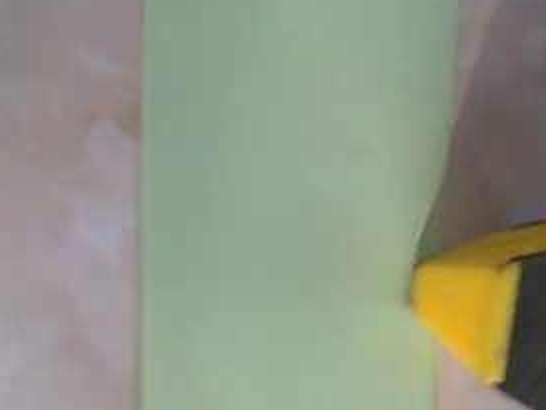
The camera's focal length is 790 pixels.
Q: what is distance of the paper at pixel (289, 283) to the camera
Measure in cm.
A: Depth: 20.4 cm.
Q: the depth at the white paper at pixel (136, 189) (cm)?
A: I don't see the white paper anywhere in the frame.
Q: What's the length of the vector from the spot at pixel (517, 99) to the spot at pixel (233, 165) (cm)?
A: 11.2 cm
